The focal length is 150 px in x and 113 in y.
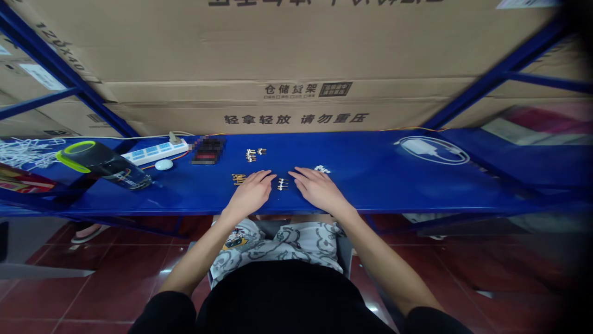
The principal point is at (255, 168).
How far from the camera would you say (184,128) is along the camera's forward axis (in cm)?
55.9

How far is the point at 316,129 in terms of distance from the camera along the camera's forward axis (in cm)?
56.0

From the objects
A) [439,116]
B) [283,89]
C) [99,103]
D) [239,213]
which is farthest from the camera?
[439,116]

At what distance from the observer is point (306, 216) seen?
1.819 ft

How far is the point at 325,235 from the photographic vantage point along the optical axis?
0.489m

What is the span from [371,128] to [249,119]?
472mm

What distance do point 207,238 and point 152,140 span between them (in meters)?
0.542

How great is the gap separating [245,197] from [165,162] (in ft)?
1.040

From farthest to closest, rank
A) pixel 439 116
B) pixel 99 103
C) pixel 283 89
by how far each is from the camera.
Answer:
1. pixel 439 116
2. pixel 99 103
3. pixel 283 89

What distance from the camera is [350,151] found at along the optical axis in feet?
1.845

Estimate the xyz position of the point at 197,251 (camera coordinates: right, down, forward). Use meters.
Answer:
(-0.116, 0.222, 0.295)

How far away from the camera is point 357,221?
0.972 feet

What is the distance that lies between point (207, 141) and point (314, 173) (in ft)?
1.327

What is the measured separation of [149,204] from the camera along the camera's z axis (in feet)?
1.355

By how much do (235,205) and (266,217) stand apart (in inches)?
26.74

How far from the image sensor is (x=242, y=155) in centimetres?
50.8

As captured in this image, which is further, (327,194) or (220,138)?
(220,138)

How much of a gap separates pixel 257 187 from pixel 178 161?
0.306 m

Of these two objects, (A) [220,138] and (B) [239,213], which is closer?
(B) [239,213]

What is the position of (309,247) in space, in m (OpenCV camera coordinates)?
(0.172, 0.338, 0.469)

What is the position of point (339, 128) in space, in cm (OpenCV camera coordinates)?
(32.1, -19.8, 56.3)

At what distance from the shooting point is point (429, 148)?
0.458 metres
